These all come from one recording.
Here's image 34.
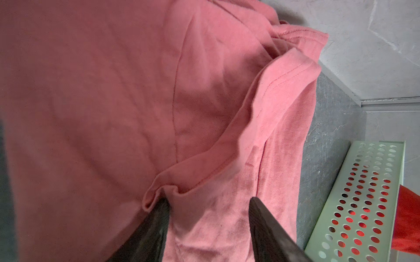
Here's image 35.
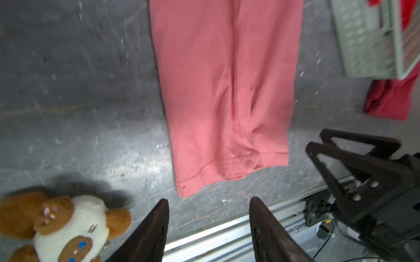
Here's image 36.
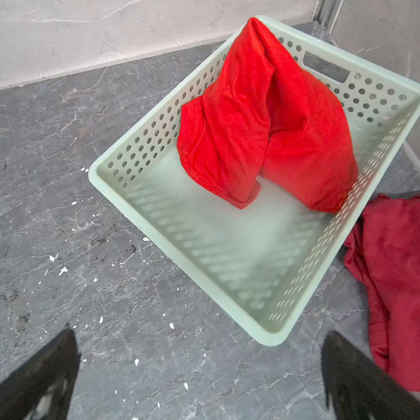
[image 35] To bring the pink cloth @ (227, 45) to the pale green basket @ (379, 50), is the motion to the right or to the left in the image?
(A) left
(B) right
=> (B) right
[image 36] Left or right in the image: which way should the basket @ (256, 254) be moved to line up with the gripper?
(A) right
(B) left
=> (B) left
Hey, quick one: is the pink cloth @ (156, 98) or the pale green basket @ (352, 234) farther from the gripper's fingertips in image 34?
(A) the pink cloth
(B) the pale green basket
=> (B) the pale green basket
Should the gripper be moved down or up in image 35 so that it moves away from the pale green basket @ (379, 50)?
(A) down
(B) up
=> (A) down
